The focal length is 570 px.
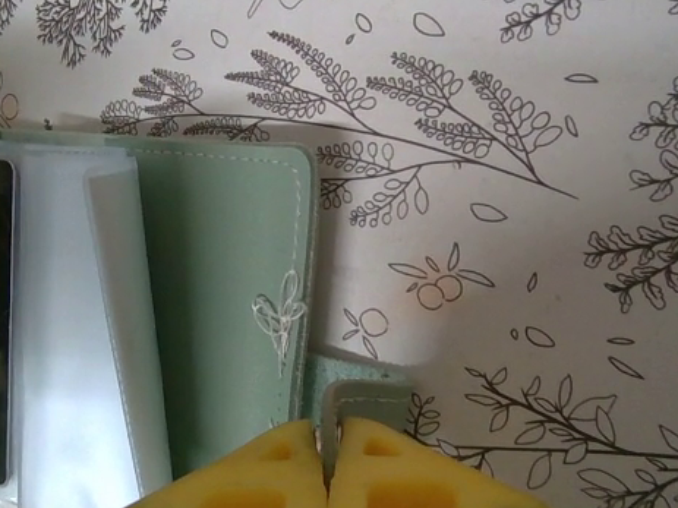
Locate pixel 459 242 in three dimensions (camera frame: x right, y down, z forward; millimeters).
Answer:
(22, -2, 106)

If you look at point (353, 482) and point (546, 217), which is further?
point (546, 217)

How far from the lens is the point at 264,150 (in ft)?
0.374

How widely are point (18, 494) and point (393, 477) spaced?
0.119 meters

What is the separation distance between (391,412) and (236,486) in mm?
44

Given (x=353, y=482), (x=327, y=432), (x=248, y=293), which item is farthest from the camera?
(x=248, y=293)

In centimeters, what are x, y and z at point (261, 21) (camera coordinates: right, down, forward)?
(-1.7, -5.0, 12.1)

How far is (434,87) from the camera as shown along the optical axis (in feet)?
0.350

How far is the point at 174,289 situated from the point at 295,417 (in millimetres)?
38

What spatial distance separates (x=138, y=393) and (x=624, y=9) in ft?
0.370

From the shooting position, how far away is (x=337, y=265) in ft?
0.382

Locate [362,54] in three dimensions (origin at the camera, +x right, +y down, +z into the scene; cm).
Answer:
(0.5, -3.9, 11.2)

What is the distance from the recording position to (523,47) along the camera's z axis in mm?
100

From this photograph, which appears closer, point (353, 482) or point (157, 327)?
point (353, 482)

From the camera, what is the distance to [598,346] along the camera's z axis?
0.321 feet

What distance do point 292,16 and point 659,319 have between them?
0.089 m

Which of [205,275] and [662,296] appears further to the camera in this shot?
[205,275]

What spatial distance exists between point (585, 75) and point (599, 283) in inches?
1.38

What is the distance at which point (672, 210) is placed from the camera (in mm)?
92

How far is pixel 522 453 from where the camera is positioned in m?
0.104

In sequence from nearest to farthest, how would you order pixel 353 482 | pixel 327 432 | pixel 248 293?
1. pixel 353 482
2. pixel 327 432
3. pixel 248 293

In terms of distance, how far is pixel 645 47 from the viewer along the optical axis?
0.092 meters

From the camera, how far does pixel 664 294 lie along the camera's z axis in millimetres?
94
